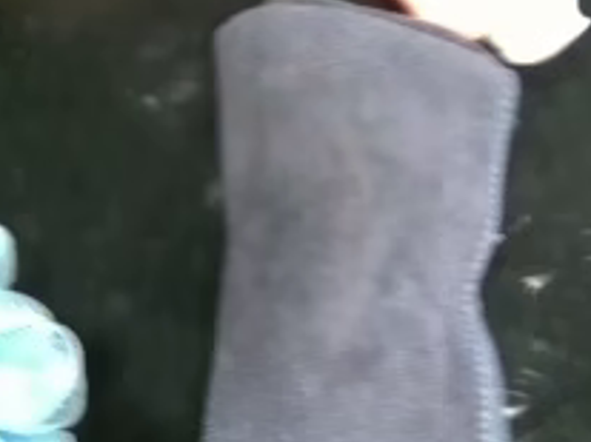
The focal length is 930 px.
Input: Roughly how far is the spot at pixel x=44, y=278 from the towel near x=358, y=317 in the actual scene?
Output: ~9.2 cm
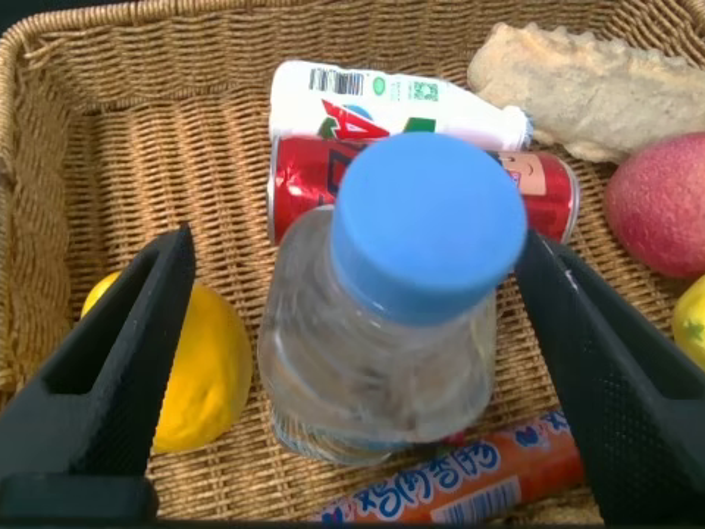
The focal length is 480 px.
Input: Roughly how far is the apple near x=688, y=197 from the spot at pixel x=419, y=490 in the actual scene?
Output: ~18.8 cm
